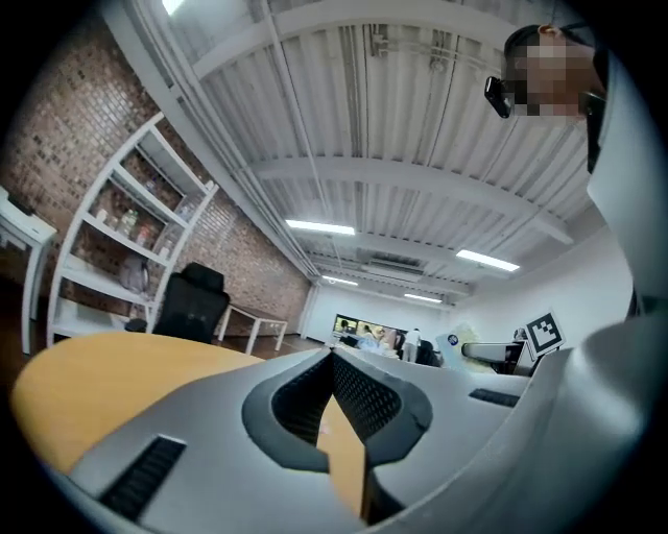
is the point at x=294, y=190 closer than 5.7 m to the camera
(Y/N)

Y

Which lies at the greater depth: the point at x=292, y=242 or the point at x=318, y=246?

I think the point at x=318, y=246.

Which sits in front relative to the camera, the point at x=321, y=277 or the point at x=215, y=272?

I'd say the point at x=215, y=272.

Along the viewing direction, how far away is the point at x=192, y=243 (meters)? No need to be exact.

It's 1.8 m away.

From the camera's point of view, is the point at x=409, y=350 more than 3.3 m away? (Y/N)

Y

